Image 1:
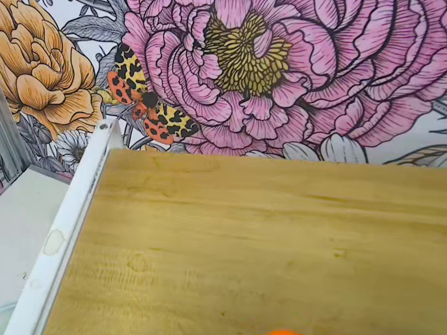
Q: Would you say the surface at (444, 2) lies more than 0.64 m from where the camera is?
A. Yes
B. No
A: B.
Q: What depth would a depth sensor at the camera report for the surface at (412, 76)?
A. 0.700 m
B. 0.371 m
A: B.
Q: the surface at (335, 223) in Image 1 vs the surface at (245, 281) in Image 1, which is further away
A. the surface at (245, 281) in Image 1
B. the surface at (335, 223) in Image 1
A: B.
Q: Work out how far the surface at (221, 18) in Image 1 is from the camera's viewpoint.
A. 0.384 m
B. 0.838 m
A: A.
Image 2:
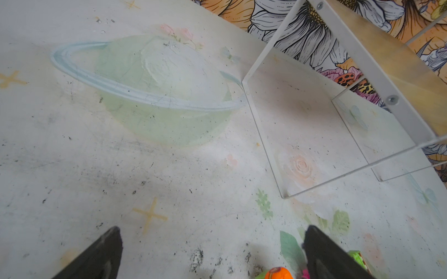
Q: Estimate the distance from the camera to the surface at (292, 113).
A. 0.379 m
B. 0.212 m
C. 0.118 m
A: A.
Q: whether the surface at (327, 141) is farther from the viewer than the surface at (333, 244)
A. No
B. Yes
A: B.
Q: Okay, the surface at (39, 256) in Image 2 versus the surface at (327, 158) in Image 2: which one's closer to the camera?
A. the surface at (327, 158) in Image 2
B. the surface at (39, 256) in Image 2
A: B.
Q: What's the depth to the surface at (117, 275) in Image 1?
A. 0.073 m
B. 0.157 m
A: B.
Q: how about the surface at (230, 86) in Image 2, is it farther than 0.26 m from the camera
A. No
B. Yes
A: B.
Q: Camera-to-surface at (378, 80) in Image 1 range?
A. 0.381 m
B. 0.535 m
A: A.
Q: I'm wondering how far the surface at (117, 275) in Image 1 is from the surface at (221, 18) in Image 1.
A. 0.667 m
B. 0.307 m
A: B.
